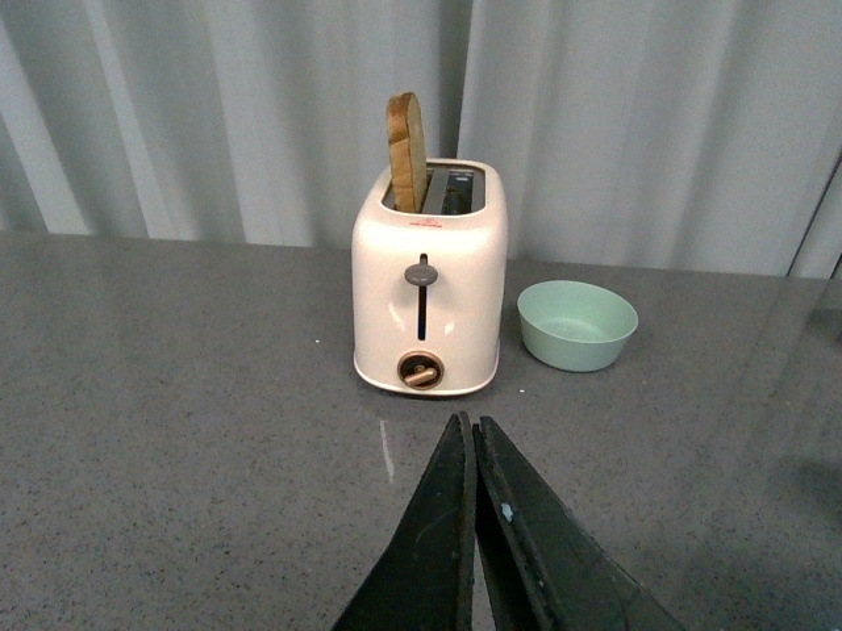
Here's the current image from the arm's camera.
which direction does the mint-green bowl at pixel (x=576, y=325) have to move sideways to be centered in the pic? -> left
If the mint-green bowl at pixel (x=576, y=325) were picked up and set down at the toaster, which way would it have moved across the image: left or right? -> left
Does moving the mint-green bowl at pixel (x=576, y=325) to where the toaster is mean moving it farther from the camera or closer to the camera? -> closer
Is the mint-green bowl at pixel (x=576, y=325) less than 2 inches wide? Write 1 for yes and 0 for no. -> 0
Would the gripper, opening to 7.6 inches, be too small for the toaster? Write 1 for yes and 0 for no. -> 0
